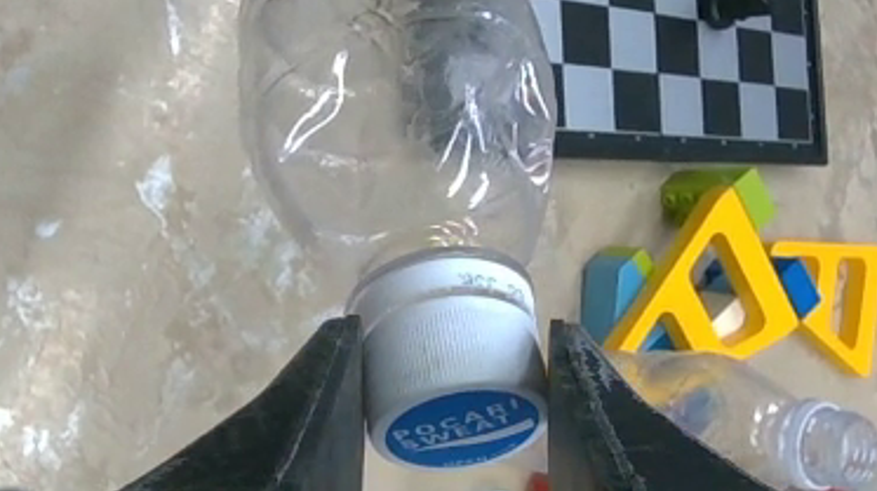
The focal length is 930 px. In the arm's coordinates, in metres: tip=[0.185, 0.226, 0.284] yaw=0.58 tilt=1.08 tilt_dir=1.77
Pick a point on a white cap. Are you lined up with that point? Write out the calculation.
White cap: at (457, 377)
Going straight down, the gripper lands at: (458, 343)
Offset right in the picture ≈ -0.019 m
Offset up in the picture ≈ -0.003 m
Picture right, in the arm's axes = (cos(yaw), sin(yaw)) = (cos(0.58), sin(0.58)) = (0.836, 0.548)
Picture up, in the arm's axes = (-sin(yaw), cos(yaw)) = (-0.548, 0.836)
Move = offset right × picture right + offset up × picture up = -0.019 × (0.836, 0.548) + (-0.003) × (-0.548, 0.836) = (-0.014, -0.013) m
Target = tip + move = (0.185, 0.226) + (-0.014, -0.013) = (0.171, 0.213) m
Distance to move = √((-0.014)² + (-0.013)²) = 0.019 m
Lined up (within 0.02 m)? 0.019 < 0.02, so yes
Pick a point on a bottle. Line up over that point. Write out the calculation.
Bottle: at (393, 59)
Going straight down, the gripper lands at: (458, 343)
Offset right in the picture ≈ -0.003 m
Offset up in the picture ≈ 0.050 m
Picture right, in the arm's axes = (cos(yaw), sin(yaw)) = (cos(0.58), sin(0.58)) = (0.836, 0.548)
Picture up, in the arm's axes = (-sin(yaw), cos(yaw)) = (-0.548, 0.836)
Move = offset right × picture right + offset up × picture up = -0.003 × (0.836, 0.548) + 0.050 × (-0.548, 0.836) = (-0.030, 0.040) m
Target = tip + move = (0.185, 0.226) + (-0.030, 0.040) = (0.155, 0.266) m
Distance to move = √((-0.030)² + 0.040²) = 0.050 m
Lined up before moving (within 0.02 m)? 0.050 ≥ 0.02, so no
